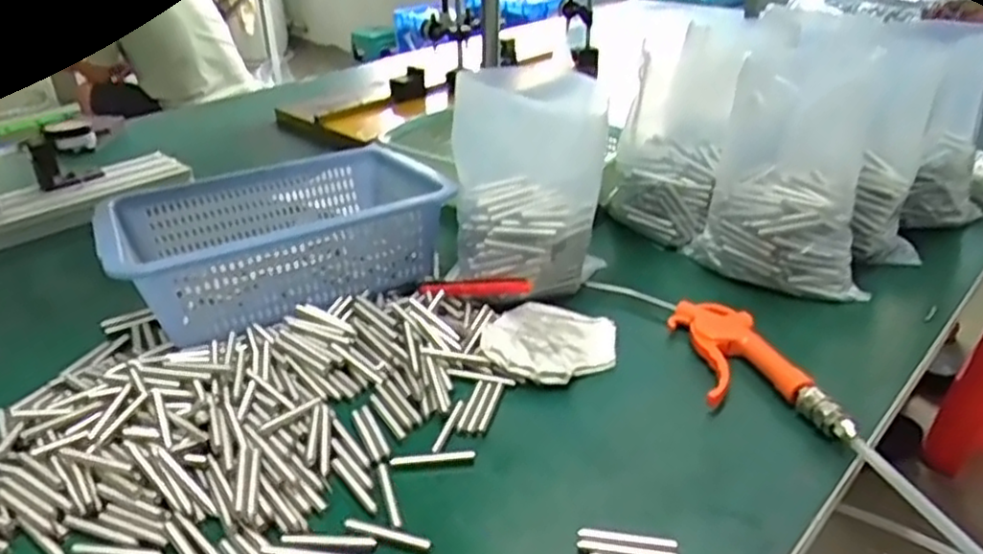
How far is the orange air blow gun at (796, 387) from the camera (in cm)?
55.7
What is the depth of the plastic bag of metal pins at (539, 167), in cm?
64.9
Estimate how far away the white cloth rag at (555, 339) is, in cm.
60.3
